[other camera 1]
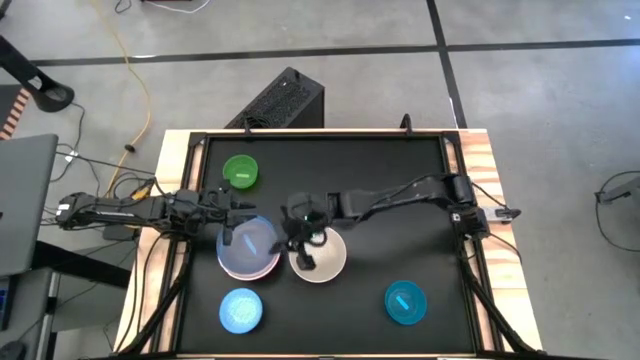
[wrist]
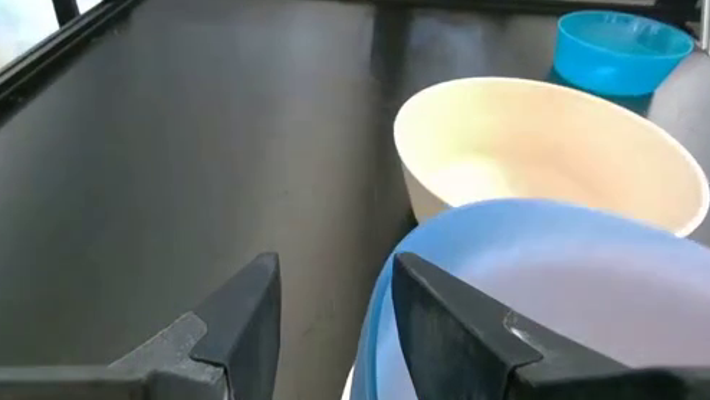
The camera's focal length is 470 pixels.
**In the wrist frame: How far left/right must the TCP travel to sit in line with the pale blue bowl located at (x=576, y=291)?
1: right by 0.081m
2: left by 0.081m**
1

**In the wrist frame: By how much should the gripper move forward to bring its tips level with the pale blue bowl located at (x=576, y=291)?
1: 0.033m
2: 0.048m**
1

